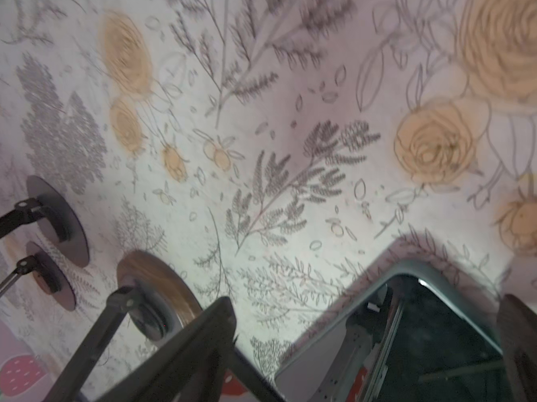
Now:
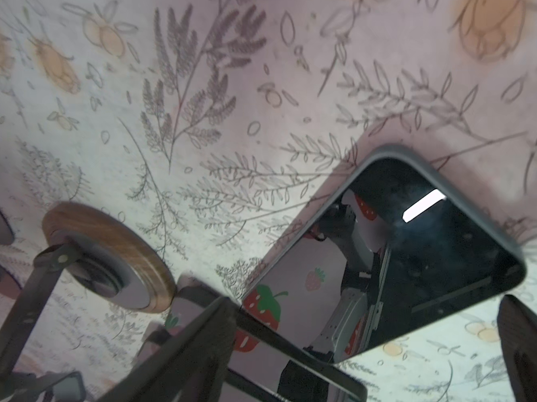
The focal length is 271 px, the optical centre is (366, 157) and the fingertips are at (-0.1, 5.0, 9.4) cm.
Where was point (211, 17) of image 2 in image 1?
[303, 166]
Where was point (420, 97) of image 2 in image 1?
[460, 264]
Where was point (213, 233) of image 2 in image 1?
[257, 311]
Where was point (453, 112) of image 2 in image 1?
[487, 282]
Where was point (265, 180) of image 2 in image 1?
[314, 284]
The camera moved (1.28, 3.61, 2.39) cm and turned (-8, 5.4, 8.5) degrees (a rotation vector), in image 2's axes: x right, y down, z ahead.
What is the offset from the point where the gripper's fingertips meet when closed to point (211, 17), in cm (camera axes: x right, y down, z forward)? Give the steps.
Same point in image 1: (303, 166)
Lens distortion: small
Corrected for the turn = (303, 166) rotated by (8, -5.4, -8.5) degrees = (274, 139)
Shift in y = 139 - 17 = 122 px
Pixels from centre = 139 - 157 = -18 px
Depth = (focal length * move down - pixels from centre * move ahead) / shift = (271 * 3.61 - (-18) * 2.39) / 122 = (978.31 - (-43.02)) / 122 = 1021.33 / 122 = 8.4 cm
Right of the camera ≈ -4.8 cm
Down from the camera ≈ -4.1 cm
From the fingertips = (right, down, depth) - fingertips = (-4.8, -4.1, 8.4) - (-0.1, 5.0, 9.4) = (-4.7, -9.1, -1.0) cm
Is that point where the fingertips would close? no
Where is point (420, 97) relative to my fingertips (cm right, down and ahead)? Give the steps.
Same point in image 1: (460, 264)
Lens distortion: small, but non-square pixels can throw off triangulation
Depth by eye ≈ 8.6 cm
Right of the camera = (x - centre x) * depth / focal length = (420 - 366) * 8.6 / 271 = 1.7 cm
Down from the camera = (y - centre y) * depth / focal length = (97 - 157) * 8.6 / 271 = -1.9 cm
From the fingertips = (right, down, depth) - fingertips = (1.7, -1.9, 8.6) - (-0.1, 5.0, 9.4) = (1.8, -6.9, -0.8) cm
Is that point where the fingertips would close? no
